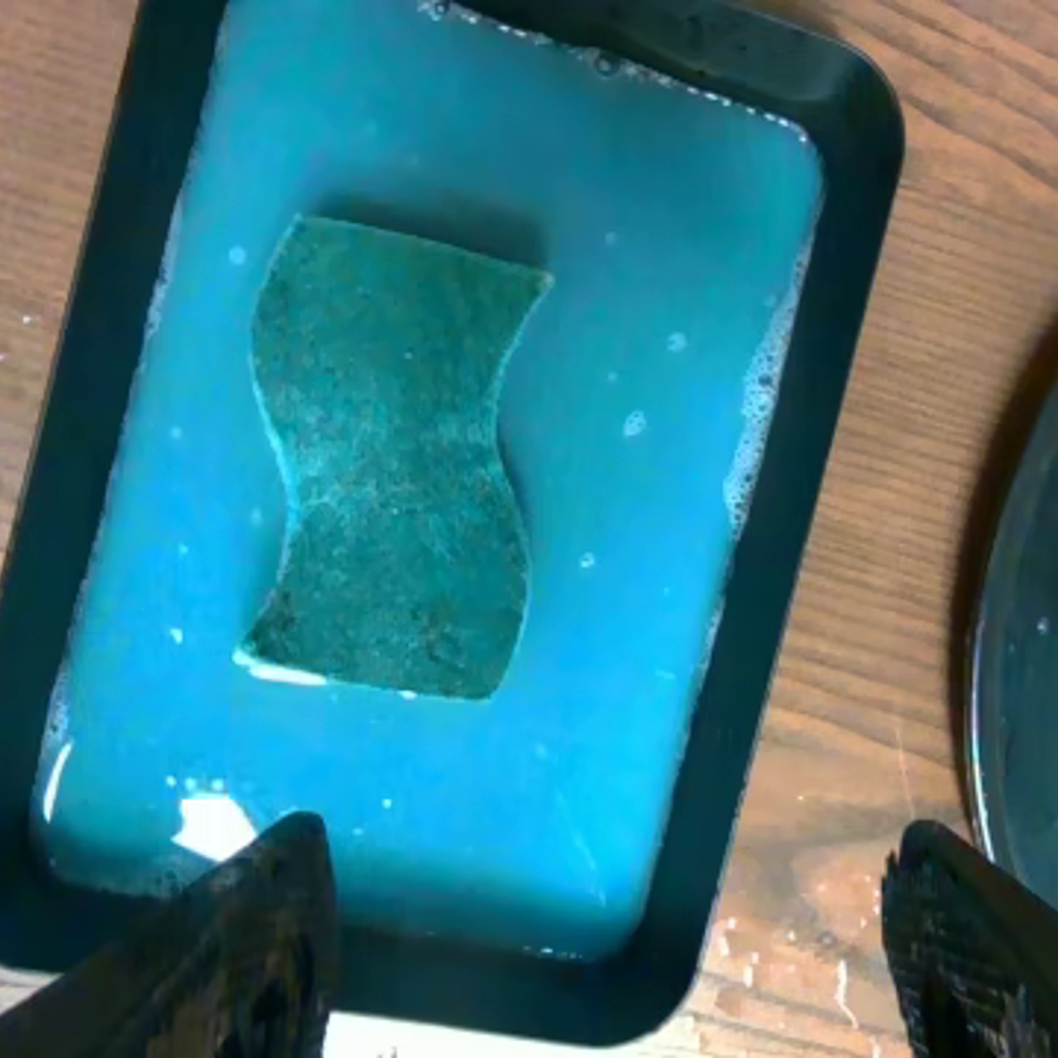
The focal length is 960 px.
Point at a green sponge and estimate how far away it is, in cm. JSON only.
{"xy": [392, 310], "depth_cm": 23.8}
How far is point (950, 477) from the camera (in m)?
0.302
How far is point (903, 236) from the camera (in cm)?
29.4
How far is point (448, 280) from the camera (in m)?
0.242
